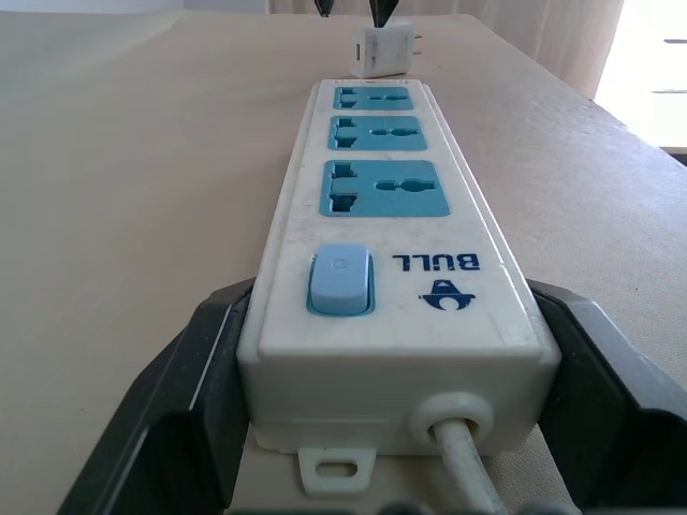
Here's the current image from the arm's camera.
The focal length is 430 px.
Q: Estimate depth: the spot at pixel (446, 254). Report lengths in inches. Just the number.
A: 3.6
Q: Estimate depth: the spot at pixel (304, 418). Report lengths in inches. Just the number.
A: 3.2
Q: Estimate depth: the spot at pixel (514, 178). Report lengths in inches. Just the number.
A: 7.5
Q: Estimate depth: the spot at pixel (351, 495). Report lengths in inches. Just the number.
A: 3.3
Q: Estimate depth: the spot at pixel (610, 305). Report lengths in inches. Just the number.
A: 5.0
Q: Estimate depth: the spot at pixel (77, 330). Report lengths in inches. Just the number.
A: 4.6
